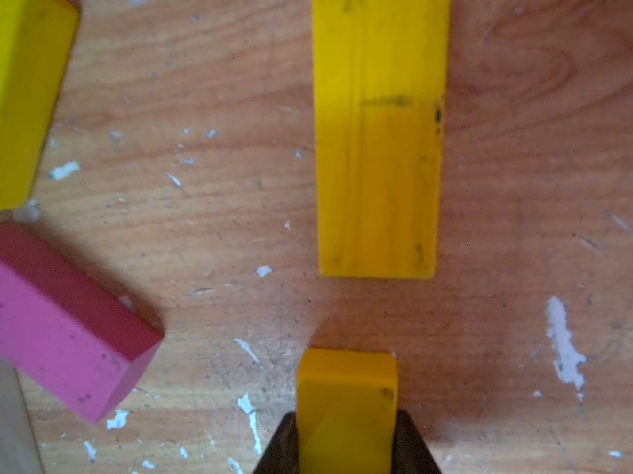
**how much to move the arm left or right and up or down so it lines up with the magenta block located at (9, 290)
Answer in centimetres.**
left: 10.0 centimeters, up: 4.1 centimeters

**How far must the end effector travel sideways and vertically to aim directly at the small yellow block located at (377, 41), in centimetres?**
right: 0.6 centimeters, up: 9.8 centimeters

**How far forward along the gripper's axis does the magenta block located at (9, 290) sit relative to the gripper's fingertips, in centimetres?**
around 1.1 centimeters

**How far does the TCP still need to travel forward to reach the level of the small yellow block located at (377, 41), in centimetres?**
around 1.3 centimeters

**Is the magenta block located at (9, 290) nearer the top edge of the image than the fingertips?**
yes

